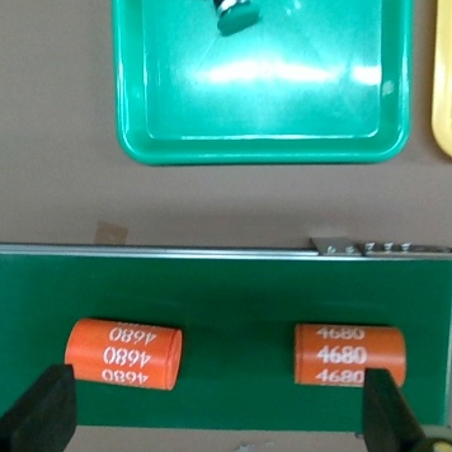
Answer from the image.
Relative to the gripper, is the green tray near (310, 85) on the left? no
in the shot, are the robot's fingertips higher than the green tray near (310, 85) No.
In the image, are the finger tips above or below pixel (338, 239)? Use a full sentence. The finger tips appear below pixel (338, 239) in the image.
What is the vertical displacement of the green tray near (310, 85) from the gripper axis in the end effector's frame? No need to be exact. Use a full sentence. The gripper's vertical error to the green tray near (310, 85), expressed in its own frame, is 130mm up.
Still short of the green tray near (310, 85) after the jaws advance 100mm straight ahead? yes
